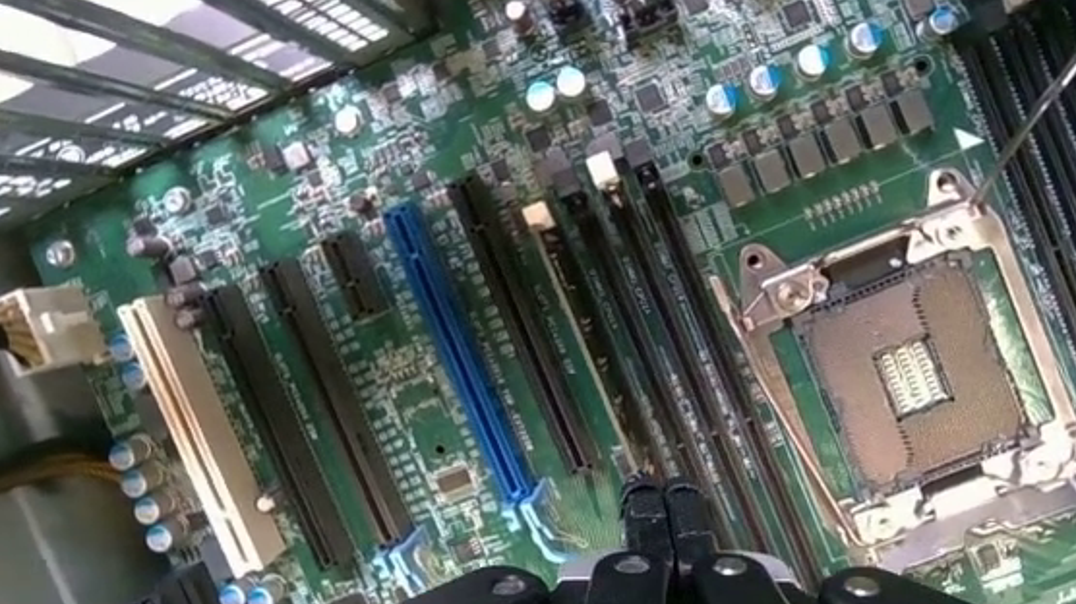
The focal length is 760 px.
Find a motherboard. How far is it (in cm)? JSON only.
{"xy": [622, 202], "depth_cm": 21.2}
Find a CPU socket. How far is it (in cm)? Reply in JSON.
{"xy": [916, 380], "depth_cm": 21.5}
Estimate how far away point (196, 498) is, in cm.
23.5
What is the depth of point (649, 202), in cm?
21.1
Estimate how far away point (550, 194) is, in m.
0.218
